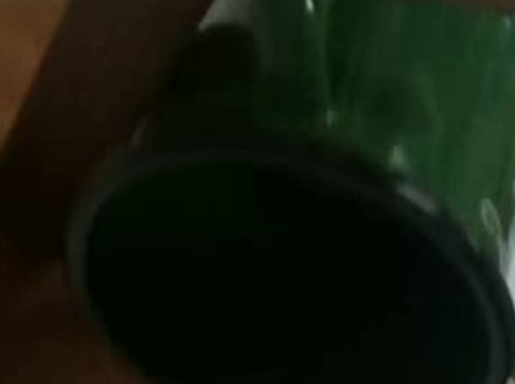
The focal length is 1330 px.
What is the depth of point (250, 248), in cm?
29.4
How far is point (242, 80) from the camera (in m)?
0.236
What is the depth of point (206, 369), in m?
0.286
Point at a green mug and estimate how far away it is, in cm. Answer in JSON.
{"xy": [288, 250], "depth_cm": 29.5}
